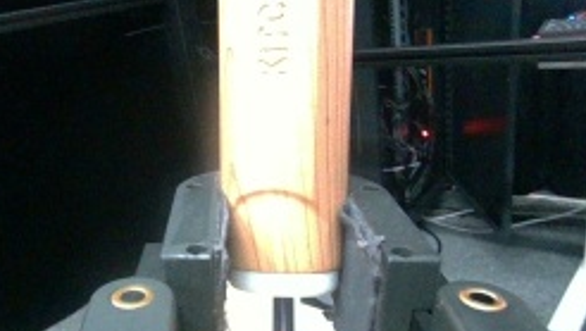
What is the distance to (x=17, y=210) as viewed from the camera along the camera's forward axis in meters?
1.237

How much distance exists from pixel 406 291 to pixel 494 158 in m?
1.815

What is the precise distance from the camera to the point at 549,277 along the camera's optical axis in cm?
162.4

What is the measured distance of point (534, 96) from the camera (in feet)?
6.565

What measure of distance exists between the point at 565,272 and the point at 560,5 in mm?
765

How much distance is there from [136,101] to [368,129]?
741mm

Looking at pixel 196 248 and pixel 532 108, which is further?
pixel 532 108

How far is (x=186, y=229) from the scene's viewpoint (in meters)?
0.082

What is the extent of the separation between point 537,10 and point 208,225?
5.360 feet

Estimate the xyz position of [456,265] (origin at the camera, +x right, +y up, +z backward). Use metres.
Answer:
(0.522, -0.328, -1.744)

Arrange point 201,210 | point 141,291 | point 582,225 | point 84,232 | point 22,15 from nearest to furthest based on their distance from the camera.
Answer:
point 141,291 → point 201,210 → point 22,15 → point 84,232 → point 582,225

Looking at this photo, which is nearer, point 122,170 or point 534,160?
point 122,170

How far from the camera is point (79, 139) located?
53.89 inches

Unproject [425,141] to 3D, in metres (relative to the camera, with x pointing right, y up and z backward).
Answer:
(0.515, 0.091, -2.152)

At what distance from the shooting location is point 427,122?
2131 millimetres

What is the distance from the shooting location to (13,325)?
124.9 centimetres

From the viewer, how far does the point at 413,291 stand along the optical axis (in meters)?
0.078

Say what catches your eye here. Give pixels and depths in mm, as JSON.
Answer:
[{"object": "handle", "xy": [287, 89], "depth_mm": 94}]
